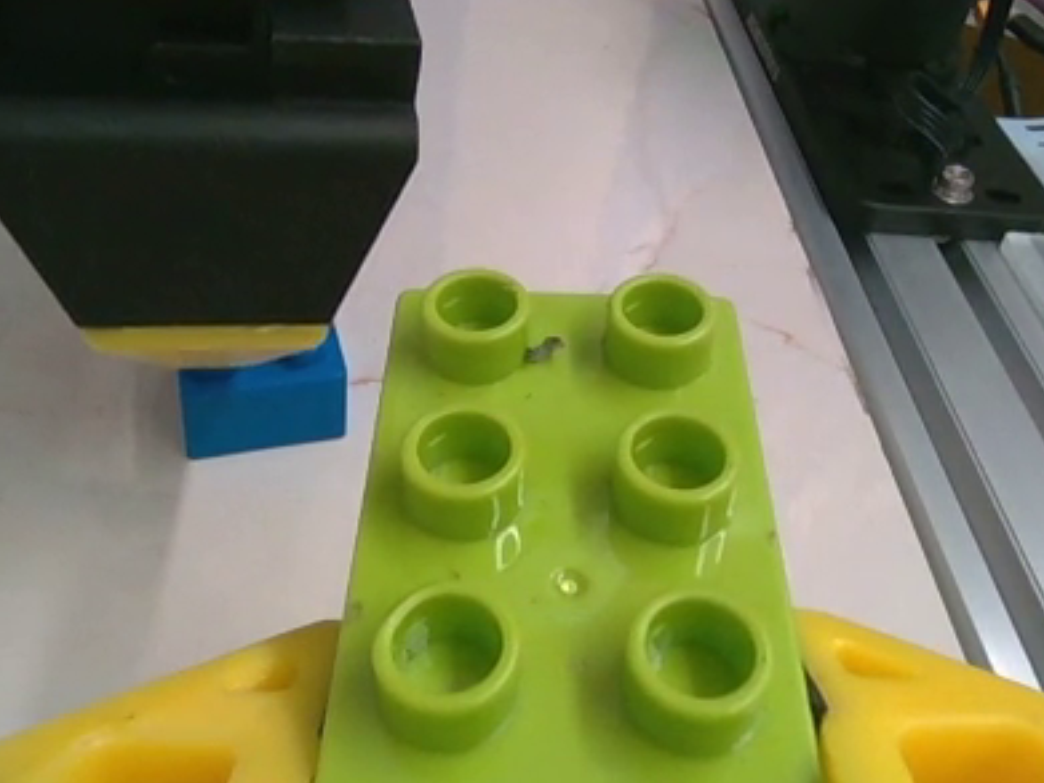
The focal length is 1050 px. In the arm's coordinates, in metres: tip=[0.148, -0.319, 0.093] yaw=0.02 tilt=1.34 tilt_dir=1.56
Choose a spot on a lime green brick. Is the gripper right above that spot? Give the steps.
Lime green brick: pixel (556, 447)
Spot straight below the gripper: (568, 675)
Gap right in the image ≈ -0.005 m
Gap up in the image ≈ 0.004 m
Image right, in the arm's axes = (cos(yaw), sin(yaw)) = (cos(0.02), sin(0.02)) = (1.000, 0.020)
Image up, in the arm's axes = (-sin(yaw), cos(yaw)) = (-0.020, 1.000)
Move = gap right · image right + gap up · image up = -0.005 · (1.000, 0.020) + 0.004 · (-0.020, 1.000) = (-0.005, 0.004) m
Goal = tip + move = (0.148, -0.319) + (-0.005, 0.004) = (0.143, -0.315) m
Distance to move = √((-0.005)² + 0.004²) = 0.006 m
Lined up (within 0.02 m)? 0.006 < 0.02, so yes
